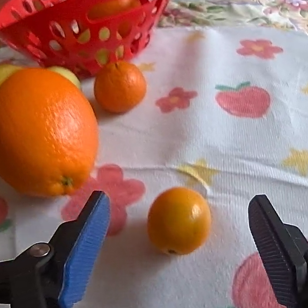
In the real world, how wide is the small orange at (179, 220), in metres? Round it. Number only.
0.03
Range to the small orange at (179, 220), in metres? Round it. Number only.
0.12
